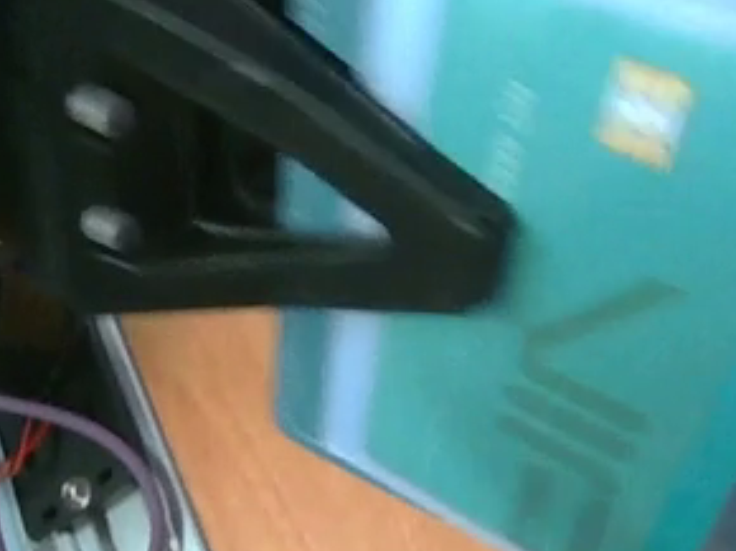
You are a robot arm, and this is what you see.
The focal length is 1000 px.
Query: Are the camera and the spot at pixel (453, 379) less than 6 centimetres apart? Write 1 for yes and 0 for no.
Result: 0
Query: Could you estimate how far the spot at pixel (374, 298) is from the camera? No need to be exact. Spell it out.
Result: Fifteen centimetres.
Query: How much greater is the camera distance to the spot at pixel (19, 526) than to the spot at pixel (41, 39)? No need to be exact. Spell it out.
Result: Thirty-three centimetres.
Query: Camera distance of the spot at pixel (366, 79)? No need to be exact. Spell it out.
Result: Fourteen centimetres.
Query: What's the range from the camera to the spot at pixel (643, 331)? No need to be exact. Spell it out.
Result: Thirteen centimetres.
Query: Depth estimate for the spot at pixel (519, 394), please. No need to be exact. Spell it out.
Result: Fourteen centimetres.
